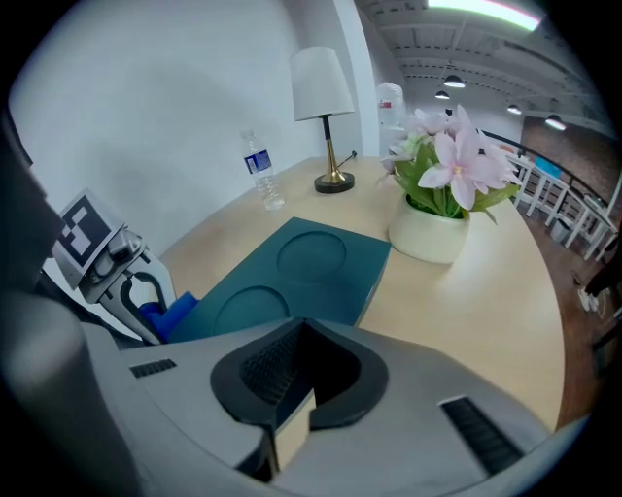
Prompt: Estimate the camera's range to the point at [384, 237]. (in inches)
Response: The camera is 9.9 in from the point at [384, 237].

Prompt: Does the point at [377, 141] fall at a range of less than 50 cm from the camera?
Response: No.

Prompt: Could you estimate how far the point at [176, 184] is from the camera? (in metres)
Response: Close to 0.397 m.

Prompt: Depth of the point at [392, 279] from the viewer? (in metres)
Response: 0.192 m, roughly.

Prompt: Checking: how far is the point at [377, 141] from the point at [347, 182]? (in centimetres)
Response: approx 119.9 cm

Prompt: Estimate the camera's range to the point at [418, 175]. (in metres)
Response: Its depth is about 0.137 m.

